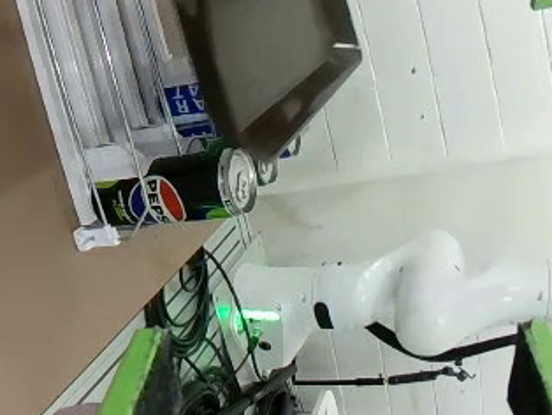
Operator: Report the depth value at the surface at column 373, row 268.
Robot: It's roughly 1043 mm from the lens.
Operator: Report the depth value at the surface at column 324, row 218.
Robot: It's roughly 2273 mm from the lens.
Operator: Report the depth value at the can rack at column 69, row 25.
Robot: It's roughly 521 mm from the lens.
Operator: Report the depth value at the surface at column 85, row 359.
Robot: It's roughly 524 mm from the lens.
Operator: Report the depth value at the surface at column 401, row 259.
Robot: It's roughly 1033 mm from the lens.
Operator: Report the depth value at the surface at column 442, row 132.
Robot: It's roughly 2033 mm from the lens.
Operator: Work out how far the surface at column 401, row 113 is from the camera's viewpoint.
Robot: Roughly 2054 mm from the viewpoint.
